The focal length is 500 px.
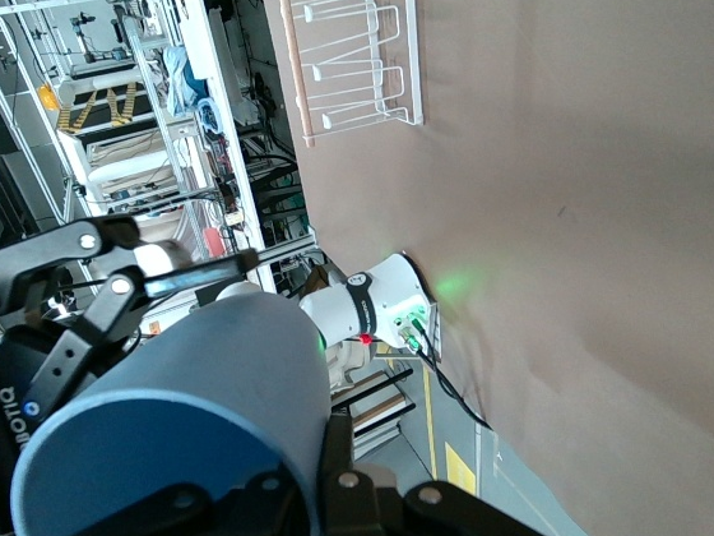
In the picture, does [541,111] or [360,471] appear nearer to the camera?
[360,471]

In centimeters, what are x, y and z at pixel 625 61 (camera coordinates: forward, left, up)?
(45.6, -25.1, 19.3)

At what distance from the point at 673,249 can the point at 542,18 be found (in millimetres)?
278

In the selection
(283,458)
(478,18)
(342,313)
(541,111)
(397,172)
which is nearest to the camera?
(283,458)

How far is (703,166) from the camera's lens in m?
0.425

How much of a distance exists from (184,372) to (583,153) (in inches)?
20.89

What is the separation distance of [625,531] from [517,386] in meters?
0.245

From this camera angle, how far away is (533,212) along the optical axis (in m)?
0.646

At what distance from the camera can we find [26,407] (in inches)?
9.08

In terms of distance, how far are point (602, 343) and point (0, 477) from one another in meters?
0.606

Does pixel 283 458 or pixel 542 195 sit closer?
pixel 283 458

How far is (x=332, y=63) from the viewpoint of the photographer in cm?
105.7

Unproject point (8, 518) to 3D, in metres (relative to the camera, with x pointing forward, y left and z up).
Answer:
(0.227, 0.161, -0.116)

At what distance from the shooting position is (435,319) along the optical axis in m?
1.041

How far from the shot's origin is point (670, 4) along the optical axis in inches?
15.93

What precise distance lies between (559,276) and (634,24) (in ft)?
1.007

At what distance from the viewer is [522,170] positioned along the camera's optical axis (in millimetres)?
638

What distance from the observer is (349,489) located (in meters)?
0.114

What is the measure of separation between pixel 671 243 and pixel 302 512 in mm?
486

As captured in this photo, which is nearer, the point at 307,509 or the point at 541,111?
the point at 307,509

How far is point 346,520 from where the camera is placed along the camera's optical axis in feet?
0.324

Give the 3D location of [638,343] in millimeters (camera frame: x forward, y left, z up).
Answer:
(558, -319, -86)

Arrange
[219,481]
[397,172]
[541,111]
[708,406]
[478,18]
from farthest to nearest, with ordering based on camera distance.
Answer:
[397,172] > [478,18] > [541,111] > [708,406] > [219,481]
